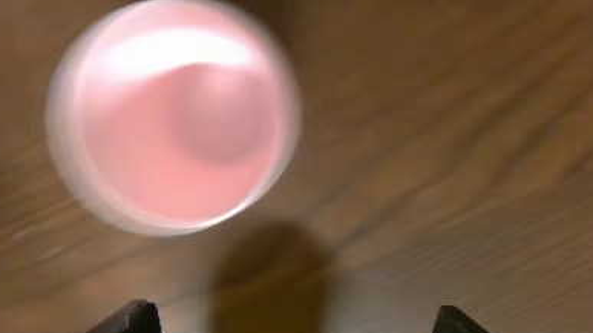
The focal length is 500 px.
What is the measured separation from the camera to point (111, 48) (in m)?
0.16

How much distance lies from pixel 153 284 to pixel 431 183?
149 mm

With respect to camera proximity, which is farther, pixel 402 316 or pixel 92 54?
pixel 402 316

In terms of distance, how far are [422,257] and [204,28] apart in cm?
15.6

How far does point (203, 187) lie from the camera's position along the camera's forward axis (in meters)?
0.18

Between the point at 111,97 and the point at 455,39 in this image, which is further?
the point at 455,39

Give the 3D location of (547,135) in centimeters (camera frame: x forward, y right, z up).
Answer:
(24.1, 12.2, 1.5)

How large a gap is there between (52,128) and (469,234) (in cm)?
21.6

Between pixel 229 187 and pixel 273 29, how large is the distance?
102 mm

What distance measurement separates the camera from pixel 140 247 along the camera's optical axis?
0.25 meters

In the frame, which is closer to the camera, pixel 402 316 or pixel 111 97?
pixel 111 97

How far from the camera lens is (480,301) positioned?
0.25 metres

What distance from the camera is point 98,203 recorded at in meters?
0.25

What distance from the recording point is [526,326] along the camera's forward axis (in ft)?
0.82

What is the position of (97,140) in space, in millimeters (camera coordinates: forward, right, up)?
(167, -68, 9)

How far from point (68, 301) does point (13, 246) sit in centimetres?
4.1

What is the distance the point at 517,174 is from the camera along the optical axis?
9.58 inches

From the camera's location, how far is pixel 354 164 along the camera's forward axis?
246 mm

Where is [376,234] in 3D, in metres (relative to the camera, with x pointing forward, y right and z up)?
(0.249, 0.040, -0.034)

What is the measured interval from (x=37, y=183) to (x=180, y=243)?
80mm

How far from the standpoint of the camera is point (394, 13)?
23.9cm
